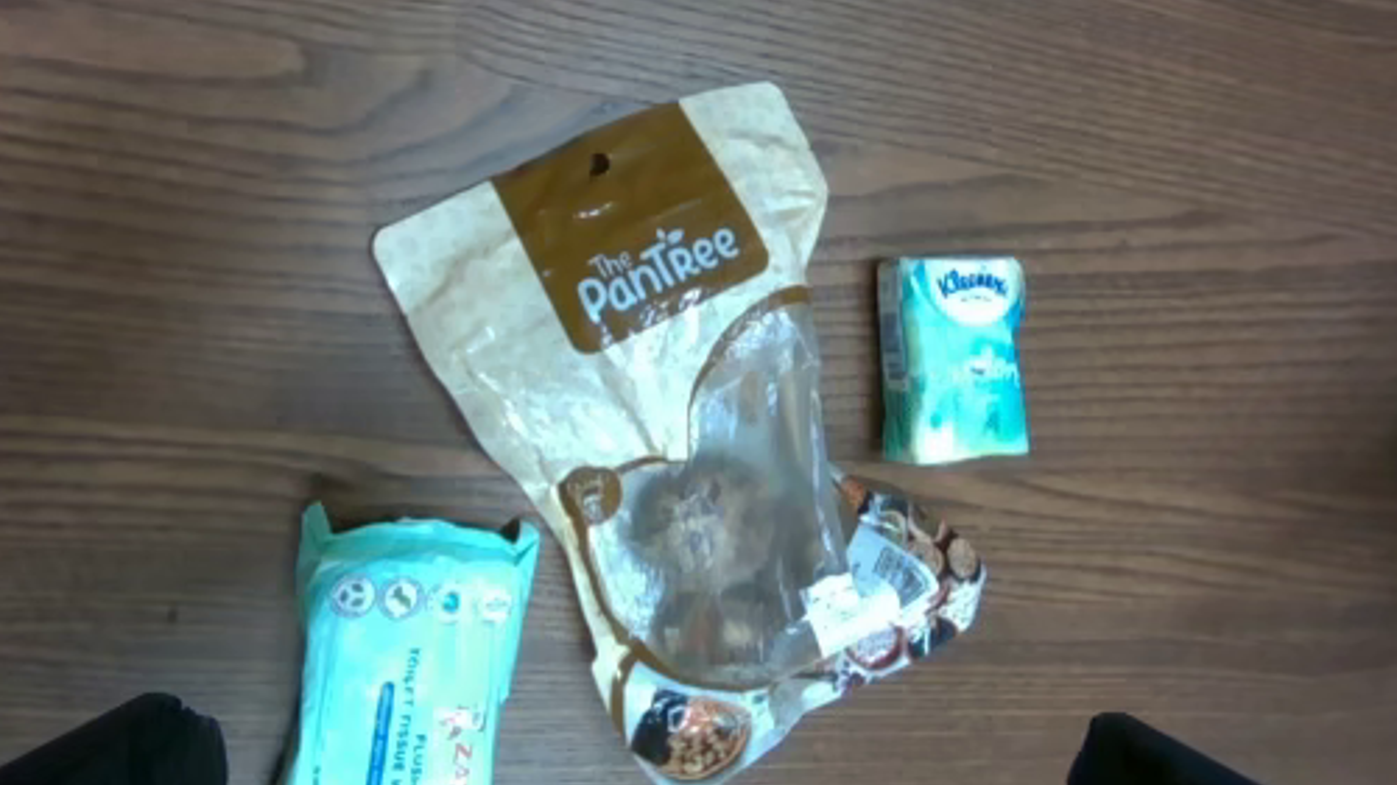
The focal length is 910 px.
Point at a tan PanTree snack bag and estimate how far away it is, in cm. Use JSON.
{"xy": [599, 283], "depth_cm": 28.5}
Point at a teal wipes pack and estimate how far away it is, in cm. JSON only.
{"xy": [414, 585], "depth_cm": 29.3}
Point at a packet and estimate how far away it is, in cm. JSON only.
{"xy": [948, 297], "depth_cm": 32.3}
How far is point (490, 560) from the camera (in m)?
0.30
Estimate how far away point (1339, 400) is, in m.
0.42
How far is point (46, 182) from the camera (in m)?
0.27
